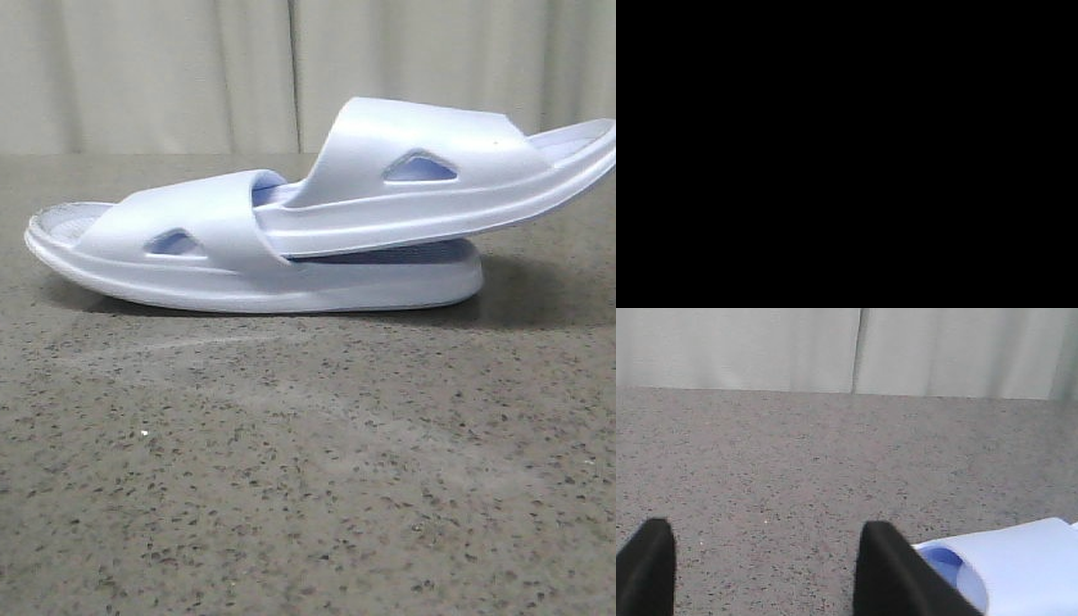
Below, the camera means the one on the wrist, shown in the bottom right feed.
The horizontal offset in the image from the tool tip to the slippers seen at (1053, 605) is 13.9 cm to the right.
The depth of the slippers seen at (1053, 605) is 29.6 cm.
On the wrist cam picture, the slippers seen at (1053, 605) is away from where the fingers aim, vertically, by 13.0 cm down.
